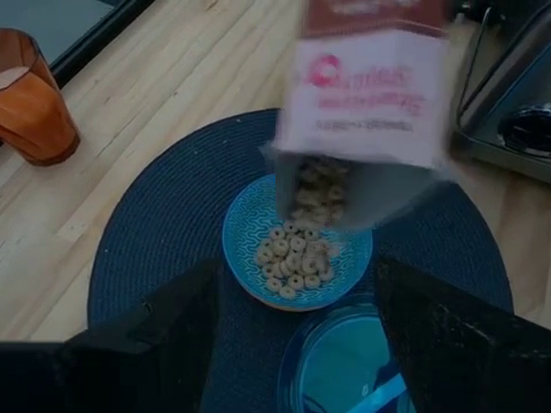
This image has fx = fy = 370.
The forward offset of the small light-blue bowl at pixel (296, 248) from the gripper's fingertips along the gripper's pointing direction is 0.169 meters.
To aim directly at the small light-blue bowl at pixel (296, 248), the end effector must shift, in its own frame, down.
